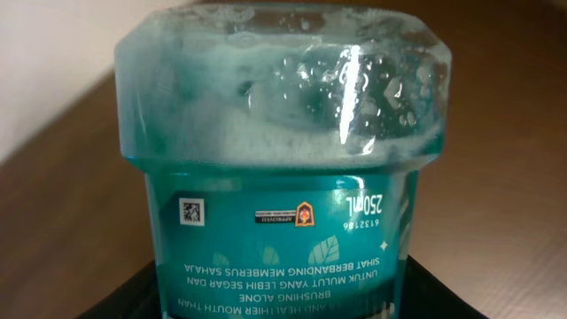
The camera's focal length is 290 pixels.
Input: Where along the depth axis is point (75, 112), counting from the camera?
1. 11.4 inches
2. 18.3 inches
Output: 1. 11.4 inches
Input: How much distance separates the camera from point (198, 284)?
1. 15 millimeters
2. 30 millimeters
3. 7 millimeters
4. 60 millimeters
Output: 4. 60 millimeters
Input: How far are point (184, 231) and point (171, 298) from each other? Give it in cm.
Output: 1.9 centimeters
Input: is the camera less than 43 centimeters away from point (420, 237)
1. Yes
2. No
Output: 1. Yes
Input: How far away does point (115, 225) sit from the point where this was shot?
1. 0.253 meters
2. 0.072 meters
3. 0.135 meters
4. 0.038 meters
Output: 1. 0.253 meters
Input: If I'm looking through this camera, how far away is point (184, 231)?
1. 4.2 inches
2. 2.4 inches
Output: 2. 2.4 inches
